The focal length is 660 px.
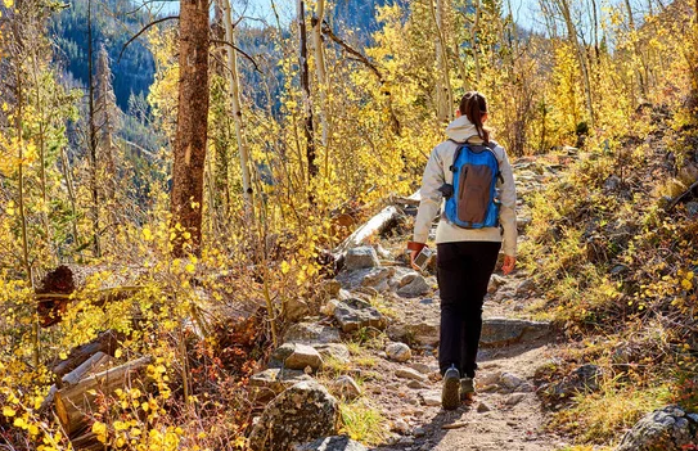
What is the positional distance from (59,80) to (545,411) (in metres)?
22.1

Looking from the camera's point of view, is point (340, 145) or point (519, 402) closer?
point (519, 402)

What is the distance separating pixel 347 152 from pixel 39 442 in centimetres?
699

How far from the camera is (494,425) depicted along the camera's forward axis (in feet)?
13.5

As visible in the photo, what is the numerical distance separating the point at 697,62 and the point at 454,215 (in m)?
6.63

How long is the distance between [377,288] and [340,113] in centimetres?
452

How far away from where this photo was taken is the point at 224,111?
58.9ft

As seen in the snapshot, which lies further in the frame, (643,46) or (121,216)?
(643,46)

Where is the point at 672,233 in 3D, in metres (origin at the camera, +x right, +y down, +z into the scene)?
(2.83, 0.07, 5.71)

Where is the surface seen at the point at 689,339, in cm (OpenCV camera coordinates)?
(226, 76, 434)

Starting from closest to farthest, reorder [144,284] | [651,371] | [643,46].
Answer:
[651,371]
[144,284]
[643,46]

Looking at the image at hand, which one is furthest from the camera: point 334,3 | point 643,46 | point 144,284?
point 643,46

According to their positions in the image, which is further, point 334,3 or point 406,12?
point 406,12

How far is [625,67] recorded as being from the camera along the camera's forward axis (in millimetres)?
25139

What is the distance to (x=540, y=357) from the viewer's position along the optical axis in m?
5.26

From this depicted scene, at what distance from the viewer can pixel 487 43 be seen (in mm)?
21914

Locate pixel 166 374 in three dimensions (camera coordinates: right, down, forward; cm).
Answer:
(-161, 131, 577)

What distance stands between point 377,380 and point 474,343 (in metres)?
1.07

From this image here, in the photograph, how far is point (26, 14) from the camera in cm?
1406

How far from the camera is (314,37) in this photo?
11385mm

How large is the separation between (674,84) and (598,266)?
20.9 feet

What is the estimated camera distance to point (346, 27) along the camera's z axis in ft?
53.6

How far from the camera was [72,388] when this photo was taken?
611 centimetres
